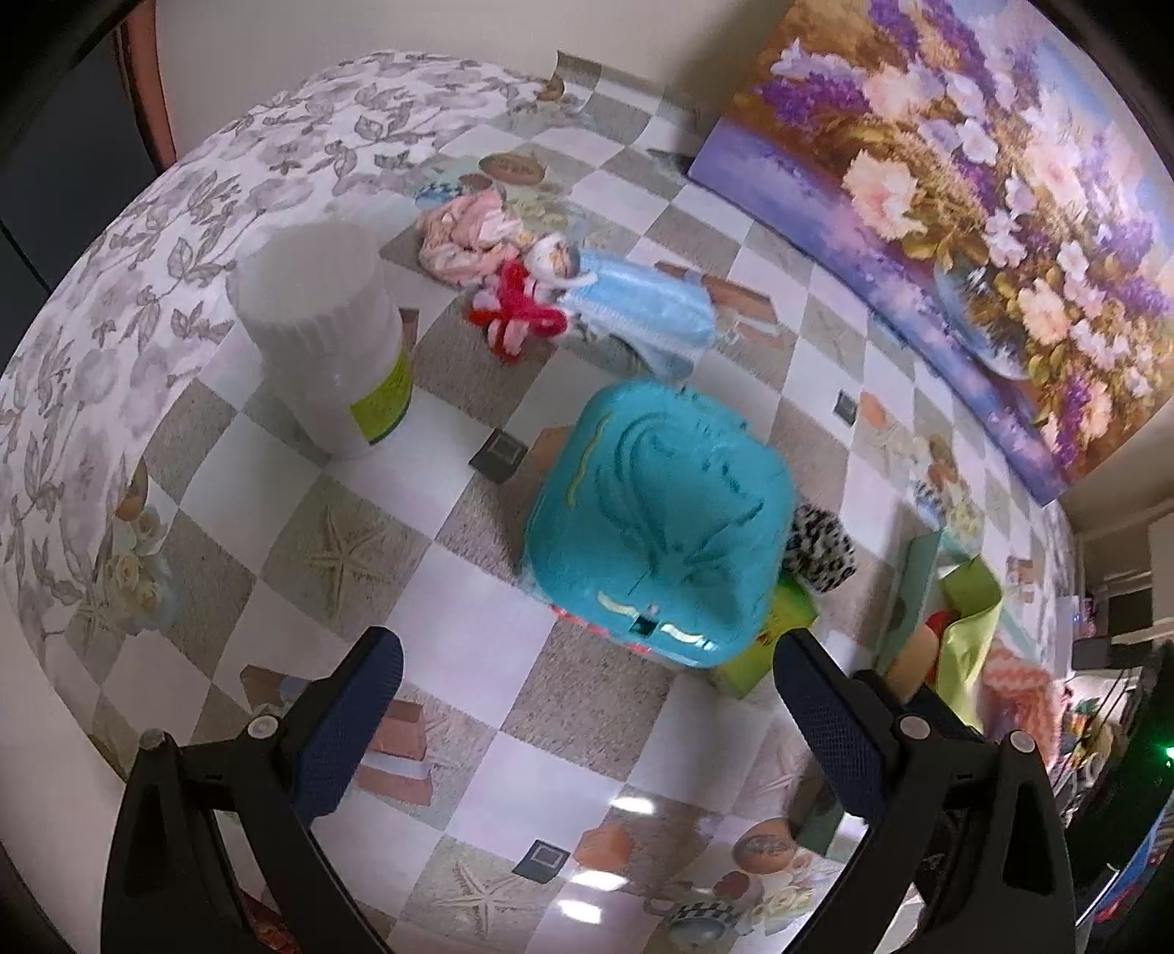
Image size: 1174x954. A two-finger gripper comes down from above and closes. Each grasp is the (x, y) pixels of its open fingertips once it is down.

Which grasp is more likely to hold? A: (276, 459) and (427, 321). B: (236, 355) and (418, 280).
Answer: B

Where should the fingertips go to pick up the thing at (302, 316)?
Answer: [[238, 378], [415, 285]]

